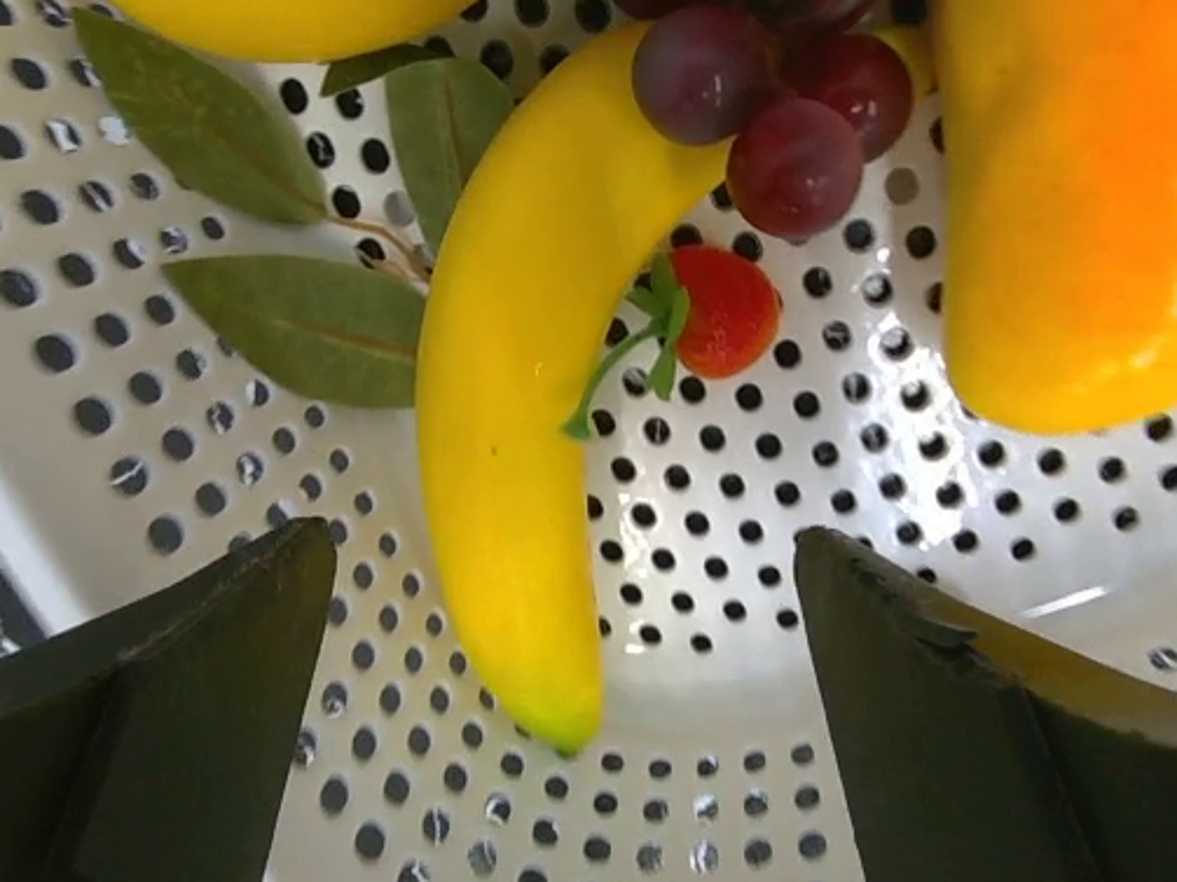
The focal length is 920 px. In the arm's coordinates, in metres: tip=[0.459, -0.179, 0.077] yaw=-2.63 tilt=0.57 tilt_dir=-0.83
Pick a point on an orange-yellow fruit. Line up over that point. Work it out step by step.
Orange-yellow fruit: pixel (1126, 31)
Where the gripper would land: (589, 477)
Error right in the picture ≈ 0.074 m
Error up in the picture ≈ 0.078 m
Picture right, in the arm's axes = (cos(yaw), sin(yaw)) = (cos(-2.63), sin(-2.63)) = (-0.872, -0.490)
Picture up, in the arm's axes = (-sin(yaw), cos(yaw)) = (0.490, -0.872)
Move = error right × picture right + error up × picture up = 0.074 × (-0.872, -0.490) + 0.078 × (0.490, -0.872) = (-0.026, -0.104) m
Target = tip + move = (0.459, -0.179) + (-0.026, -0.104) = (0.433, -0.283) m
Length of the move = √((-0.026)² + (-0.104)²) = 0.107 m
Already lined up (within 0.02 m)? 0.107 ≥ 0.02, so no
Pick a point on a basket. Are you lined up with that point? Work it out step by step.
Basket: pixel (3, 225)
Where the gripper would land: (589, 477)
Error right in the picture ≈ -0.093 m
Error up in the picture ≈ 0.049 m
Picture right, in the arm's axes = (cos(yaw), sin(yaw)) = (cos(-2.63), sin(-2.63)) = (-0.872, -0.490)
Picture up, in the arm's axes = (-sin(yaw), cos(yaw)) = (0.490, -0.872)
Move = error right × picture right + error up × picture up = -0.093 × (-0.872, -0.490) + 0.049 × (0.490, -0.872) = (0.105, 0.003) m
Target = tip + move = (0.459, -0.179) + (0.105, 0.003) = (0.564, -0.176) m
Length of the move = √(0.105² + 0.003²) = 0.105 m
Lined up (within 0.02 m)? 0.105 ≥ 0.02, so no
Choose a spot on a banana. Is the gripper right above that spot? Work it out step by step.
Banana: pixel (576, 195)
Where the gripper would land: (589, 477)
Error right in the picture ≈ -0.001 m
Error up in the picture ≈ 0.055 m
Picture right, in the arm's axes = (cos(yaw), sin(yaw)) = (cos(-2.63), sin(-2.63)) = (-0.872, -0.490)
Picture up, in the arm's axes = (-sin(yaw), cos(yaw)) = (0.490, -0.872)
Move = error right × picture right + error up × picture up = -0.001 × (-0.872, -0.490) + 0.055 × (0.490, -0.872) = (0.028, -0.047) m
Target = tip + move = (0.459, -0.179) + (0.028, -0.047) = (0.487, -0.226) m
Length of the move = √(0.028² + (-0.047)²) = 0.055 m
Lined up (within 0.02 m)? 0.055 ≥ 0.02, so no
